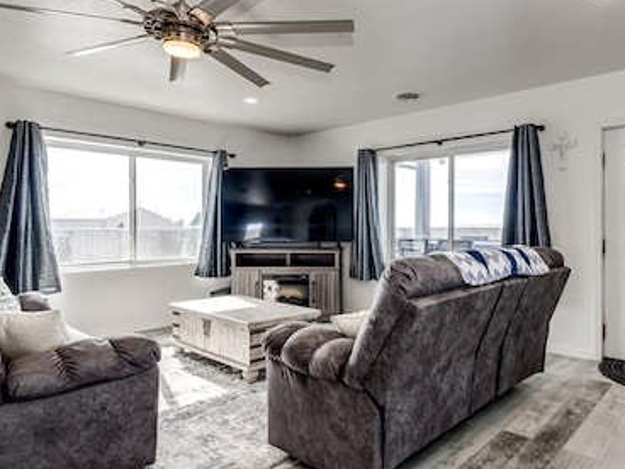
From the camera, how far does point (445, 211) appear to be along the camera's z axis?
458 centimetres

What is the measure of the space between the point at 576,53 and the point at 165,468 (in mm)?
3561

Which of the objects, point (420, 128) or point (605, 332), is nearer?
point (605, 332)

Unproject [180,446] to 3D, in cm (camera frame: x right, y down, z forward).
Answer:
(-64, 109, 243)

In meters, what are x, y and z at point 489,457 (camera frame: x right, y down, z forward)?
(0.88, 1.09, 2.04)

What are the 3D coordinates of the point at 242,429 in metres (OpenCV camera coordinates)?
(-0.36, 1.08, 2.57)

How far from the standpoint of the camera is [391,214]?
17.1 ft

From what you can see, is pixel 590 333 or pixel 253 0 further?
pixel 590 333

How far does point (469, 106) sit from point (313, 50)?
1855 mm

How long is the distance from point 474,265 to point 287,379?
1.04 metres

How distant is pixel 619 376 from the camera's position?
9.51 feet

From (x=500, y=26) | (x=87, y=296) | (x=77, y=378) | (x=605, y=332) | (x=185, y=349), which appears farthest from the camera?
(x=87, y=296)

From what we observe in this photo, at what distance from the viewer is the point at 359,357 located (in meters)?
1.76

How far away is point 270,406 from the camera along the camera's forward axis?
228 cm

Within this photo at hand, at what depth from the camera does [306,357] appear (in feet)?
6.57

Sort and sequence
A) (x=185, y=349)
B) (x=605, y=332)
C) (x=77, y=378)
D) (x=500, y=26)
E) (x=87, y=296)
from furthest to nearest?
(x=87, y=296) → (x=185, y=349) → (x=605, y=332) → (x=500, y=26) → (x=77, y=378)

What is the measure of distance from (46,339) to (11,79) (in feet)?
10.2

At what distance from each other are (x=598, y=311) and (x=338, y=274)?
2861 mm

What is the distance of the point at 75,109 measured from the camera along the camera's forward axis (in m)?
4.77

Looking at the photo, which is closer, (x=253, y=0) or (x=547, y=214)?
(x=253, y=0)

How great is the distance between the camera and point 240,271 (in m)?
5.31

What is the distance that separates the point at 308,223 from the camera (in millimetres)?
5475

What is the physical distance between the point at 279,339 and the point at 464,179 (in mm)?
3001
